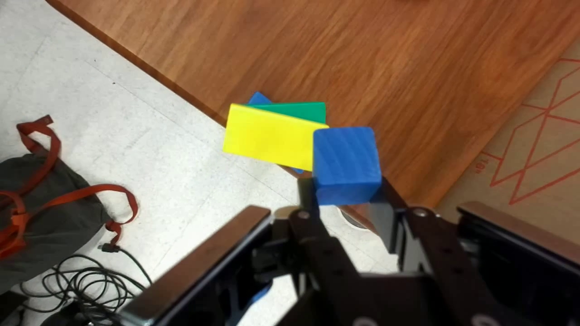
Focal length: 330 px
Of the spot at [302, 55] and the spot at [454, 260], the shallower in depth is the spot at [454, 260].
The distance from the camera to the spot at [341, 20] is 0.236 meters.
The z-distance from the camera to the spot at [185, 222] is 0.986 meters.
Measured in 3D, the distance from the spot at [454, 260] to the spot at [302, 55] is 0.182 meters.
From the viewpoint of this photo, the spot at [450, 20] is 0.243 meters away.
